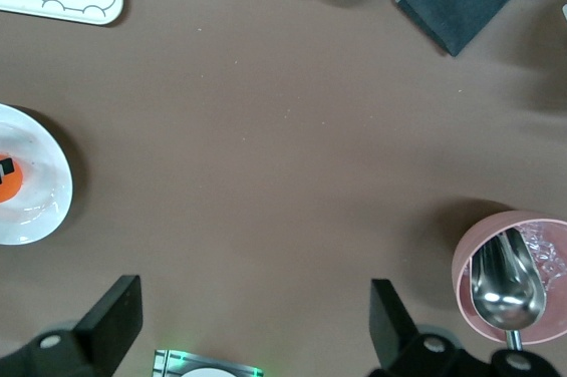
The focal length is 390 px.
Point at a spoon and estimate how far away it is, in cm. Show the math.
Position in the image: (508, 292)
Opposite edges: (475, 308), (539, 276)
Size in the image = √((539 - 475)² + (308 - 276)²) = 72 px
Physical size ≈ 10.0 cm
Distance = focal length × physical size / size in the image = 390 × 10.0 / 72 = 54.2 cm
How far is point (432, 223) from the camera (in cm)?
60.1
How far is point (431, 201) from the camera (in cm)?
59.1
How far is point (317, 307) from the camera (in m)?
0.652
